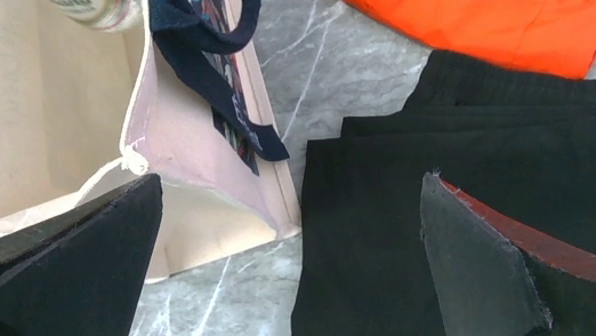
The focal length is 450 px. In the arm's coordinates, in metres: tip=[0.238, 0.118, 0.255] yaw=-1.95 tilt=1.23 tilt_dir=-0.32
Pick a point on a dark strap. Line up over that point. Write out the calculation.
Dark strap: at (183, 36)
Where the gripper would land: (349, 251)
Offset right in the image ≈ -0.053 m
Offset up in the image ≈ 0.075 m
Image right, in the arm's axes = (cos(yaw), sin(yaw)) = (cos(-1.95), sin(-1.95)) = (-0.370, -0.929)
Image up, in the arm's axes = (-sin(yaw), cos(yaw)) = (0.929, -0.370)
Move = offset right × image right + offset up × image up = -0.053 × (-0.370, -0.929) + 0.075 × (0.929, -0.370) = (0.089, 0.021) m
Goal = tip + move = (0.238, 0.118) + (0.089, 0.021) = (0.327, 0.139) m
Length of the move = √(0.089² + 0.021²) = 0.091 m
Already lined up (within 0.02 m)? 0.091 ≥ 0.02, so no
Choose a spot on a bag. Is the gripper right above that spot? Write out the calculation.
Bag: at (35, 93)
Where the gripper would land: (349, 251)
Offset right in the image ≈ -0.189 m
Offset up in the image ≈ 0.088 m
Image right, in the arm's axes = (cos(yaw), sin(yaw)) = (cos(-1.95), sin(-1.95)) = (-0.370, -0.929)
Image up, in the arm's axes = (-sin(yaw), cos(yaw)) = (0.929, -0.370)
Move = offset right × image right + offset up × image up = -0.189 × (-0.370, -0.929) + 0.088 × (0.929, -0.370) = (0.152, 0.143) m
Goal = tip + move = (0.238, 0.118) + (0.152, 0.143) = (0.390, 0.261) m
Length of the move = √(0.152² + 0.143²) = 0.209 m
Lined up (within 0.02 m)? 0.209 ≥ 0.02, so no
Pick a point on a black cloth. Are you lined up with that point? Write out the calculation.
Black cloth: at (561, 153)
Where the gripper would land: (349, 251)
Offset right in the image ≈ 0.167 m
Offset up in the image ≈ 0.069 m
Image right, in the arm's axes = (cos(yaw), sin(yaw)) = (cos(-1.95), sin(-1.95)) = (-0.370, -0.929)
Image up, in the arm's axes = (-sin(yaw), cos(yaw)) = (0.929, -0.370)
Move = offset right × image right + offset up × image up = 0.167 × (-0.370, -0.929) + 0.069 × (0.929, -0.370) = (0.002, -0.181) m
Goal = tip + move = (0.238, 0.118) + (0.002, -0.181) = (0.240, -0.063) m
Length of the move = √(0.002² + (-0.181)²) = 0.181 m
Lined up (within 0.02 m)? 0.181 ≥ 0.02, so no
